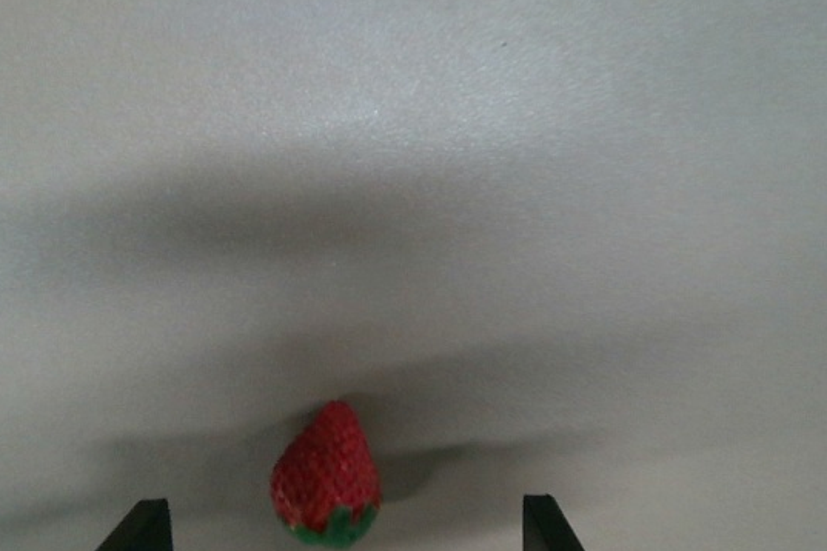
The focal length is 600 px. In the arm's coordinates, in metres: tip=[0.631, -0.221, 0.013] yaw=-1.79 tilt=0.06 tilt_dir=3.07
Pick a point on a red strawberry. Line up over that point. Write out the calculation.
Red strawberry: pixel (324, 479)
Going straight down, the gripper lands at: (348, 507)
Gap right in the picture ≈ -0.007 m
Gap up in the picture ≈ 0.008 m
Picture right, in the arm's axes = (cos(yaw), sin(yaw)) = (cos(-1.79), sin(-1.79)) = (-0.217, -0.976)
Picture up, in the arm's axes = (-sin(yaw), cos(yaw)) = (0.976, -0.217)
Move = gap right × picture right + gap up × picture up = -0.007 × (-0.217, -0.976) + 0.008 × (0.976, -0.217) = (0.009, 0.005) m
Target = tip + move = (0.631, -0.221) + (0.009, 0.005) = (0.640, -0.216) m
Distance to move = √(0.009² + 0.005²) = 0.010 m
Lined up to begin with (within 0.02 m)? 0.010 < 0.02, so yes
